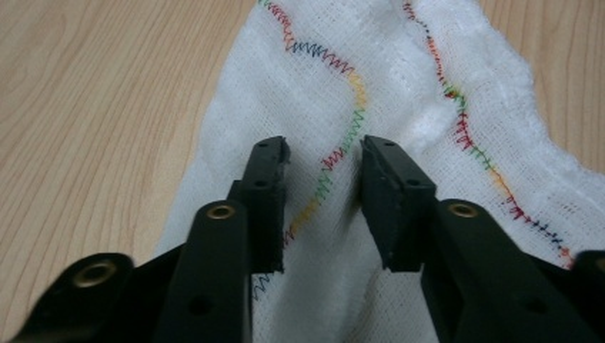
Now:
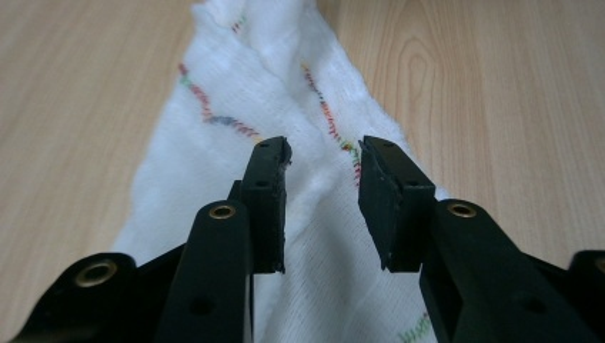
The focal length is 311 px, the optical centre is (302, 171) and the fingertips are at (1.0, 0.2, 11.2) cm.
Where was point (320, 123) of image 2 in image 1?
[430, 55]
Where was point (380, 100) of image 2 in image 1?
[502, 34]
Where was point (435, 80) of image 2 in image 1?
[581, 11]
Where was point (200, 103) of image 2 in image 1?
[280, 26]
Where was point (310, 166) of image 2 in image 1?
[415, 105]
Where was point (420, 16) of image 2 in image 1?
out of view
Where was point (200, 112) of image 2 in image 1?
[281, 37]
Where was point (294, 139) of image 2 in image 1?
[398, 70]
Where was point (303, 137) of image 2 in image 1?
[409, 69]
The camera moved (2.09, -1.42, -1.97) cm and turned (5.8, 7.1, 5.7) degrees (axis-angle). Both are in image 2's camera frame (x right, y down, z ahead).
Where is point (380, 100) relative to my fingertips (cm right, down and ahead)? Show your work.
Match in image 1: (502, 34)
Lens distortion: small
Without the rotation = (502, 34) rotated by (-5.8, -7.1, -5.7) degrees = (434, 62)
Parallax in x = 434 − 380 = 54 px
Pixels from centre = 434 − 302 = 132 px
Depth = (focal length × move right − pixels from centre × move ahead) / parallax = (311 × 2.09 − 132 × (-1.97)) / 54 = (649.99 − (-260.04)) / 54 = 910.03 / 54 = 16.9 cm
Right of the camera = (x − centre x) × depth / focal length = (380 − 302) × 16.9 / 311 = 4.2 cm
Down from the camera = (y − centre y) × depth / focal length = (100 − 171) × 16.9 / 311 = -3.9 cm
From the fingertips = (right, down, depth) − fingertips = (4.2, -3.9, 16.9) − (1.0, 0.2, 11.2) = (3.2, -4.1, 5.7) cm
If I closed now, would that point be between the fingertips? no
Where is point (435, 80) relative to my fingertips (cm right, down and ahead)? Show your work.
Match in image 1: (581, 11)
Lens distortion: small
Without the rotation = (581, 11) rotated by (-5.8, -7.1, -5.7) degrees = (495, 40)
Parallax in x = 495 − 435 = 60 px
Pixels from centre = 495 − 302 = 193 px
Depth = (focal length × move right − pixels from centre × move ahead) / parallax = (311 × 2.09 − 193 × (-1.97)) / 60 = (649.99 − (-380.21)) / 60 = 1030.2 / 60 = 17.2 cm
Right of the camera = (x − centre x) × depth / focal length = (435 − 302) × 17.2 / 311 = 7.4 cm
Down from the camera = (y − centre y) × depth / focal length = (80 − 171) × 17.2 / 311 = -5.0 cm
From the fingertips = (right, down, depth) − fingertips = (7.4, -5.0, 17.2) − (1.0, 0.2, 11.2) = (6.4, -5.2, 6.0) cm
If I closed now, would that point be between the fingertips? no
